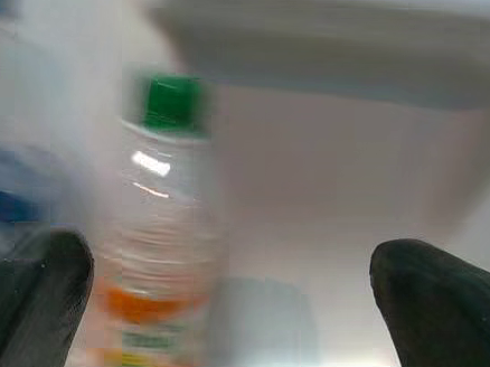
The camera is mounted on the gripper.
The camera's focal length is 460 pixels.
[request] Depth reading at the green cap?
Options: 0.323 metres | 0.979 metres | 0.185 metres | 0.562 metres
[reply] 0.185 metres
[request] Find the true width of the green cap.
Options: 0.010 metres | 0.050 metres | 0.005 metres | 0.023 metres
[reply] 0.023 metres
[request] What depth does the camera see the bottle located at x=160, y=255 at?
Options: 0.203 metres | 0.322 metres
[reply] 0.203 metres
